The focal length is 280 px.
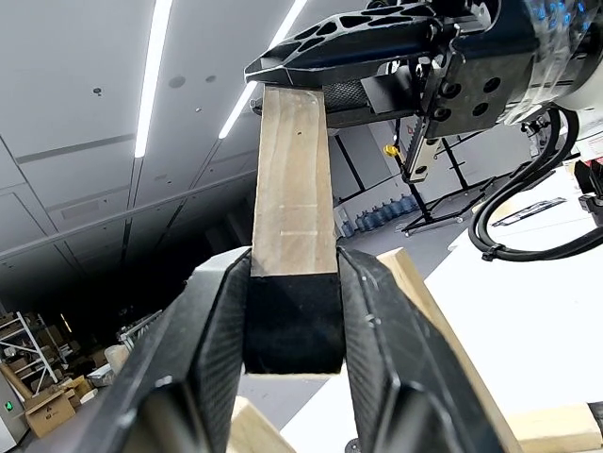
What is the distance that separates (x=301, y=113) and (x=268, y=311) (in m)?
0.085

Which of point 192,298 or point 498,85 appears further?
point 498,85

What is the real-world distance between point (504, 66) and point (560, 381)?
376mm

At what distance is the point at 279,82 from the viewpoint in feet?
0.415

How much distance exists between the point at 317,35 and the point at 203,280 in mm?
119

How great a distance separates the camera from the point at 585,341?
359 mm

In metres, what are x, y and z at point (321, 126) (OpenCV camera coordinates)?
(0.009, -0.048, 0.121)

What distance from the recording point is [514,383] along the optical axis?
1.164ft

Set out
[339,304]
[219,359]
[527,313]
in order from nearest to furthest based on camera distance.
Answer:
1. [219,359]
2. [339,304]
3. [527,313]

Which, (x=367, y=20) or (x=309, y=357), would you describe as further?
(x=367, y=20)

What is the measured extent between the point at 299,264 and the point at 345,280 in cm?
1.7

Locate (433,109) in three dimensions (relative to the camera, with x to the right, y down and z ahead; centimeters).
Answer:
(6.3, -6.2, 13.5)

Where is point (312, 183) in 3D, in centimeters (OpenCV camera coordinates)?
(0.4, -2.2, 10.9)

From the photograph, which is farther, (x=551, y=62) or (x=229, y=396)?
(x=551, y=62)

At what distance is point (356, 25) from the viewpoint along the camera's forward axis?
12.5 cm

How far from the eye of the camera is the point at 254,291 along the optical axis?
0.088m

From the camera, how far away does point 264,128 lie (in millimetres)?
121

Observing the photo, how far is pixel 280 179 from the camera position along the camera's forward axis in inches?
4.34

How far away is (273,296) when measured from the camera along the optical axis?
0.086 meters

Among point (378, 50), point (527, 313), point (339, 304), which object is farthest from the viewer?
point (527, 313)

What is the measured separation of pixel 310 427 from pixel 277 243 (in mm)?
463

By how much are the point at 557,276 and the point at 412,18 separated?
590 mm

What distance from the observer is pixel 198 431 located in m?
0.054
